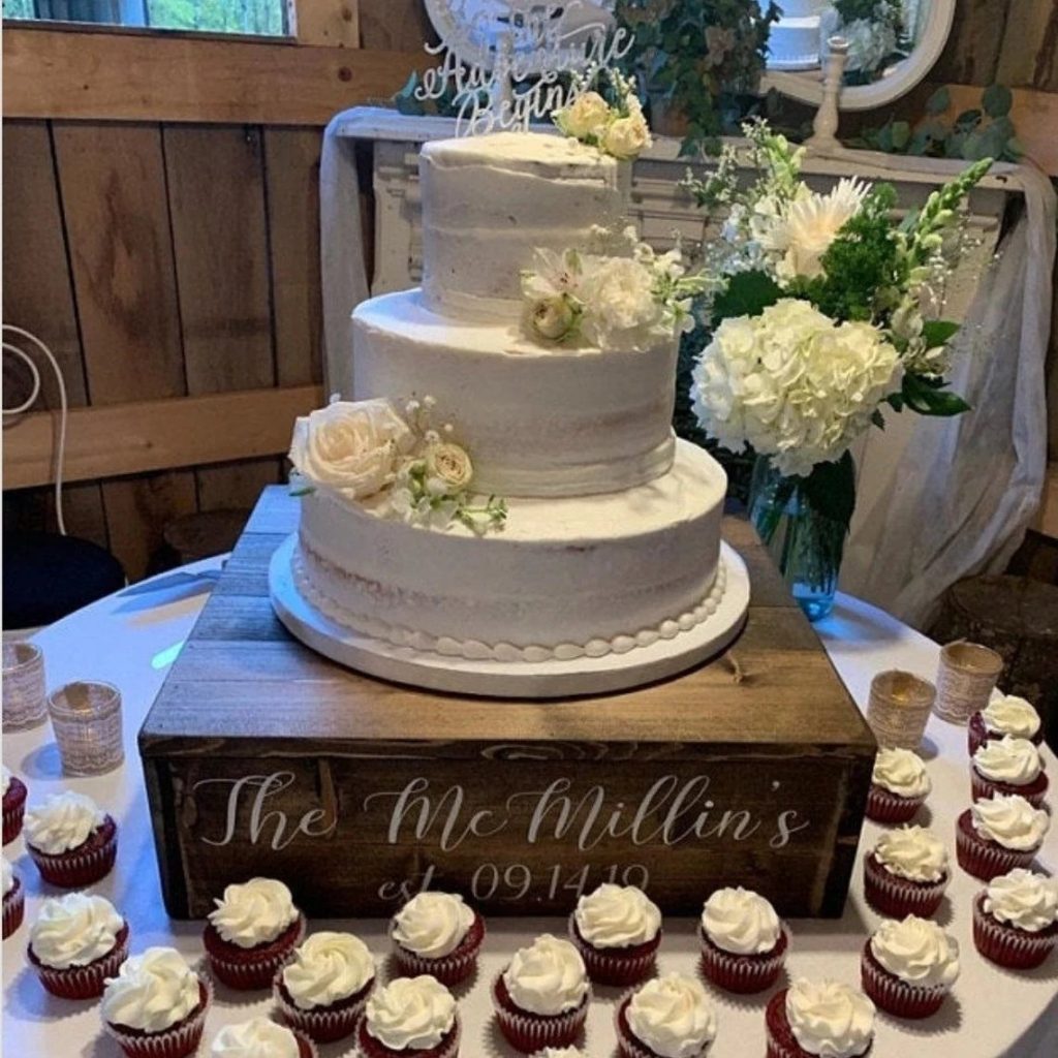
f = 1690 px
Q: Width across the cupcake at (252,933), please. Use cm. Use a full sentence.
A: The width across the cupcake at (252,933) works out to 6.0 centimeters.
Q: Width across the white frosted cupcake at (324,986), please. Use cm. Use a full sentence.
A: The width across the white frosted cupcake at (324,986) works out to 6.9 centimeters.
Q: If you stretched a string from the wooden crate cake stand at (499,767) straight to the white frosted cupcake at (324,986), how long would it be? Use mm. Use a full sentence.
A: As the crow flies, the wooden crate cake stand at (499,767) to the white frosted cupcake at (324,986) is 182 millimeters.
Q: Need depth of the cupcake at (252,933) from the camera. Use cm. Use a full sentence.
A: The cupcake at (252,933) lies at roughly 109.0 centimeters from the camera.
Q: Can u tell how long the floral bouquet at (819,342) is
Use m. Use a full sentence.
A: The actual length of the floral bouquet at (819,342) is close to 0.370 meters.
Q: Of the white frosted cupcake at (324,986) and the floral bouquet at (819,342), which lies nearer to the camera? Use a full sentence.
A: Between the white frosted cupcake at (324,986) and the floral bouquet at (819,342), the one more in the foreground is the white frosted cupcake.
